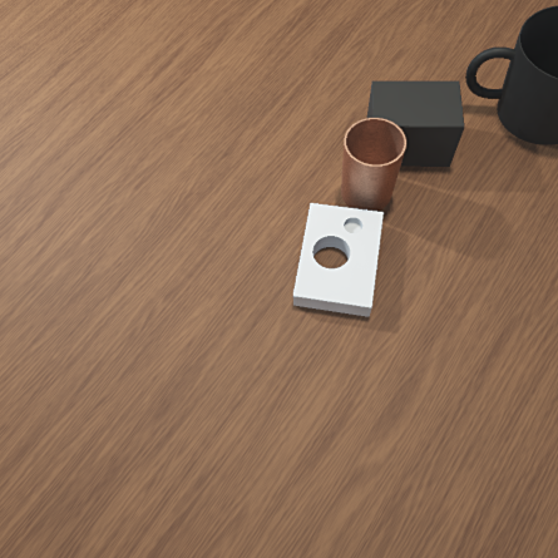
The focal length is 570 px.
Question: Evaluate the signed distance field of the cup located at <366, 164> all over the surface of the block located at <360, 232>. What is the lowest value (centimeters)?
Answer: 1

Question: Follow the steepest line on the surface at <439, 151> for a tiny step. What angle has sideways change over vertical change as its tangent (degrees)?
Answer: 0

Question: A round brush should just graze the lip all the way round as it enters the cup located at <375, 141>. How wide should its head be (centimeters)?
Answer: 5

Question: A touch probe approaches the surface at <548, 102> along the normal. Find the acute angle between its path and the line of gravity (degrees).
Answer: 86

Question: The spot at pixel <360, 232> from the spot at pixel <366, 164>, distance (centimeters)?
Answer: 6

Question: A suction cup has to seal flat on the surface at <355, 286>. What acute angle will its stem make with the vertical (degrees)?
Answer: 0

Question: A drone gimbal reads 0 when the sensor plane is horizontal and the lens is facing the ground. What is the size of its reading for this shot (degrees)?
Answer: 26

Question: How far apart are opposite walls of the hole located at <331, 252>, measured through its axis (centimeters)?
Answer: 3

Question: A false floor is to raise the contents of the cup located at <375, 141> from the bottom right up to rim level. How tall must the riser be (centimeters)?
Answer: 7

